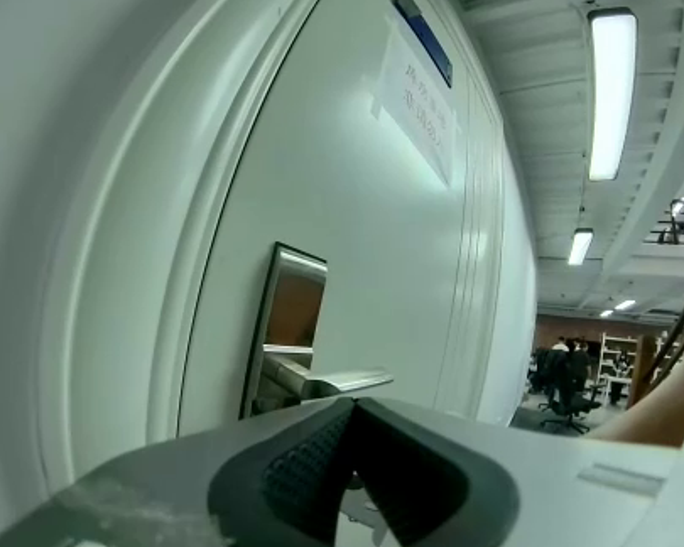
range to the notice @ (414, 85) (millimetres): 428
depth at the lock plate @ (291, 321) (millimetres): 256
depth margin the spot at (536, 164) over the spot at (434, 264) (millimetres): 1079
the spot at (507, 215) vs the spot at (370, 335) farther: spot at (507, 215)
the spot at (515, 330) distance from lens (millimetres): 1595
